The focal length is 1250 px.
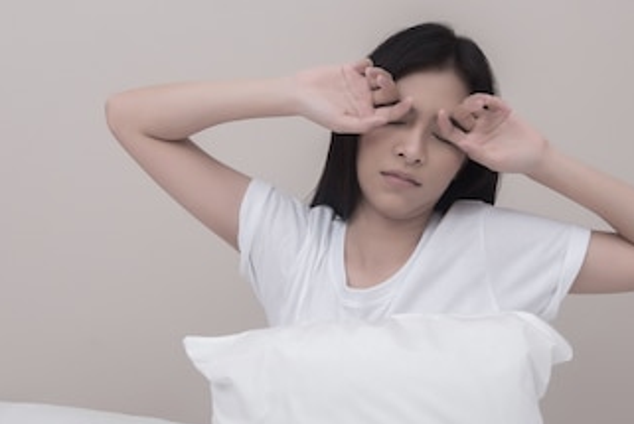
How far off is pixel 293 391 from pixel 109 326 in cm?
99

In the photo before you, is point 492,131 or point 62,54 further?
point 62,54

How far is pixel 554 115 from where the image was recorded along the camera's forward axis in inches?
95.9

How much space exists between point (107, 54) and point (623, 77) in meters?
1.00

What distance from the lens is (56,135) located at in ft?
7.68

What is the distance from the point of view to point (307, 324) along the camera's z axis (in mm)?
1567

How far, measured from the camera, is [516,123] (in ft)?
5.37

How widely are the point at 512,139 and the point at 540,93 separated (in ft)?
2.71

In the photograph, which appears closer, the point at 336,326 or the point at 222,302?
the point at 336,326

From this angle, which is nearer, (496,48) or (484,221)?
(484,221)

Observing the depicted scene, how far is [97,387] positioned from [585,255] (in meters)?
1.09

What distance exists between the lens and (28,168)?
7.68ft

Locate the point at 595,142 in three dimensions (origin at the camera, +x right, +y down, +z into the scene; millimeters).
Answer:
(542, -135, 2450)

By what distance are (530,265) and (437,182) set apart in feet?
0.60

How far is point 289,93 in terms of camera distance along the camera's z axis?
1649mm

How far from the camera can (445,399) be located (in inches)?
57.3

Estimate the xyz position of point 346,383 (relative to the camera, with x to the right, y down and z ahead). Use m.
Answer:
(0.03, 0.20, 1.46)

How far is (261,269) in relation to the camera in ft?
5.83

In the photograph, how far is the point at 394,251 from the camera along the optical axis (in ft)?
5.75

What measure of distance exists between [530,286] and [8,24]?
1.14 meters

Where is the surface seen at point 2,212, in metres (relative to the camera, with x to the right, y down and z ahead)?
(-0.59, 0.00, 2.35)
